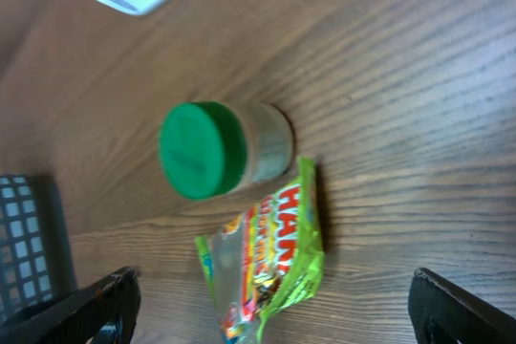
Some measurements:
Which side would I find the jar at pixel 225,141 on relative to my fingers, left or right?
Left, judging by the image.

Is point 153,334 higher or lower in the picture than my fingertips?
Point 153,334 is lower in the picture.

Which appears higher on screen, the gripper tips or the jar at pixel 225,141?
In the photo, the jar at pixel 225,141 appears higher than the gripper tips.

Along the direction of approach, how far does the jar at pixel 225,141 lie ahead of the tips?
Roughly 0.109 m ahead of the tips.

